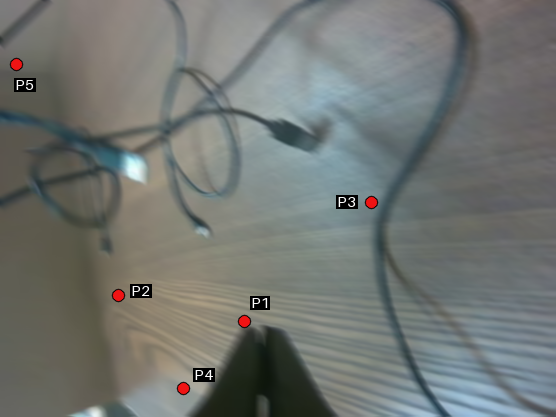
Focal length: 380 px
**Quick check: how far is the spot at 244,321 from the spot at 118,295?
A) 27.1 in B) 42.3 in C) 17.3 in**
C)

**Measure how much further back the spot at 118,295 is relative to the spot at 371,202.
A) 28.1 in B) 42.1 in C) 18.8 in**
C)

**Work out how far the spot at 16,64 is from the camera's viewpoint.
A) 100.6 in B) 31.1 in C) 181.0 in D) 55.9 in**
B)

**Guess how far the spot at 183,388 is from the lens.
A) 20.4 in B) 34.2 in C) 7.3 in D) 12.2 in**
A)

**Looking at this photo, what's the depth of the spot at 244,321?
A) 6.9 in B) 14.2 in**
B)

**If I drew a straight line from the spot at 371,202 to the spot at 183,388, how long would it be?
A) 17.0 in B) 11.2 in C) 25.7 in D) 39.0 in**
A)

